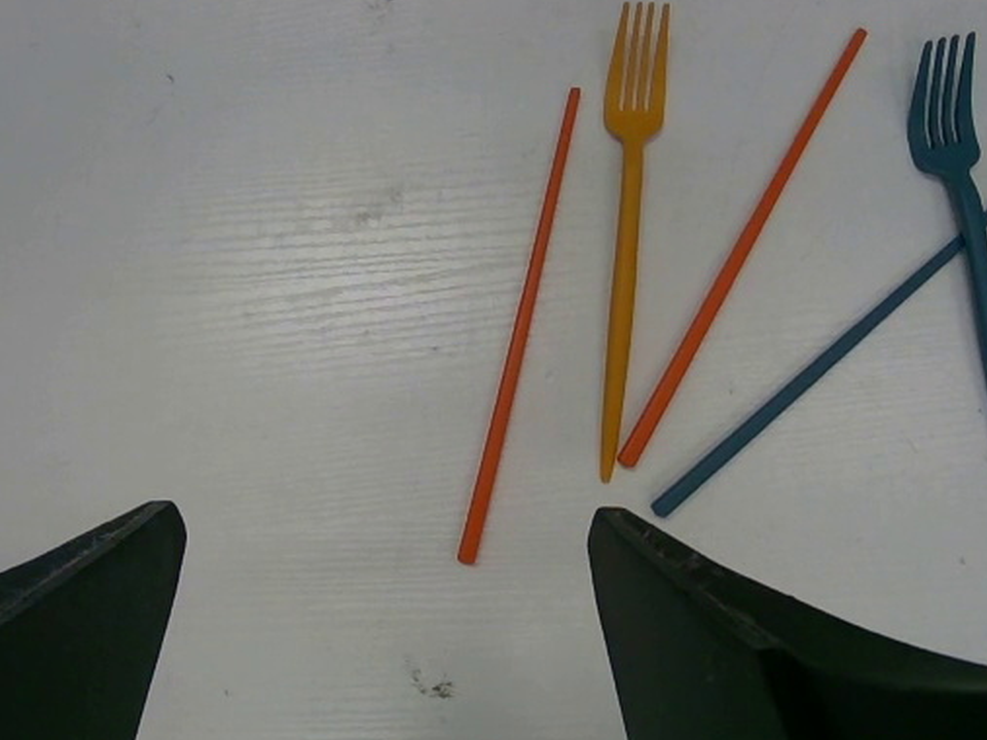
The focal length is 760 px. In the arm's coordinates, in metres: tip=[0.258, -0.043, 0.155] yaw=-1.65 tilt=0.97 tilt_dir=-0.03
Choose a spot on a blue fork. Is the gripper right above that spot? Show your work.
Blue fork: at (941, 111)
Where the gripper would land: (428, 512)
Error right in the picture ≈ 0.192 m
Error up in the picture ≈ 0.150 m
Picture right, in the arm's axes = (cos(yaw), sin(yaw)) = (cos(-1.65), sin(-1.65)) = (-0.079, -0.997)
Picture up, in the arm's axes = (-sin(yaw), cos(yaw)) = (0.997, -0.079)
Move = error right × picture right + error up × picture up = 0.192 × (-0.079, -0.997) + 0.150 × (0.997, -0.079) = (0.134, -0.203) m
New position = tip + move = (0.258, -0.043) + (0.134, -0.203) = (0.392, -0.246) m
Distance to move = √(0.134² + (-0.203)²) = 0.243 m
Lined up (within 0.02 m)? 0.243 ≥ 0.02, so no
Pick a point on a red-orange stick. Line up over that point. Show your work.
Red-orange stick: at (487, 472)
Where the gripper would land: (428, 512)
Error right in the picture ≈ 0.023 m
Error up in the picture ≈ 0.016 m
Picture right, in the arm's axes = (cos(yaw), sin(yaw)) = (cos(-1.65), sin(-1.65)) = (-0.079, -0.997)
Picture up, in the arm's axes = (-sin(yaw), cos(yaw)) = (0.997, -0.079)
Move = error right × picture right + error up × picture up = 0.023 × (-0.079, -0.997) + 0.016 × (0.997, -0.079) = (0.014, -0.024) m
New position = tip + move = (0.258, -0.043) + (0.014, -0.024) = (0.272, -0.067) m
Distance to move = √(0.014² + (-0.024)²) = 0.028 m
Lined up before moving (within 0.02 m)? 0.028 ≥ 0.02, so no
